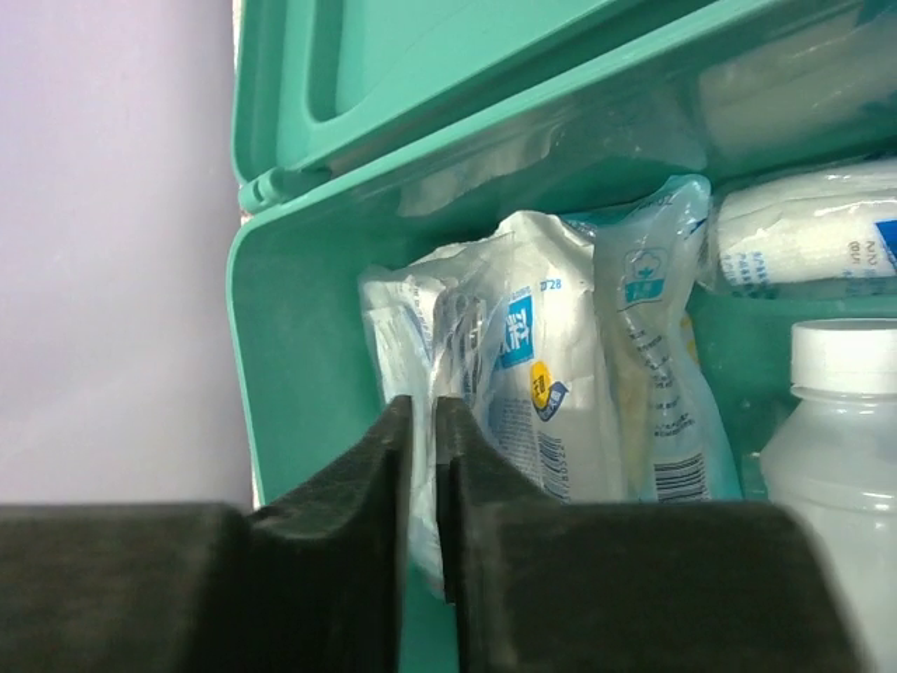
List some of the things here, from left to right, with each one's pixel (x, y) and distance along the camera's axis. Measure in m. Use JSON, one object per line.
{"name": "green plastic box", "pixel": [367, 132], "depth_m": 0.122}
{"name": "white plastic packet", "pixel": [435, 328], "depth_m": 0.152}
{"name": "white plastic packet", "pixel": [552, 411], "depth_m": 0.146}
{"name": "light blue plastic packet", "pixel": [646, 253], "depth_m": 0.166}
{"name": "white plastic bottle", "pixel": [833, 463], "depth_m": 0.135}
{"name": "wrapped white bandage roll", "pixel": [841, 222], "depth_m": 0.134}

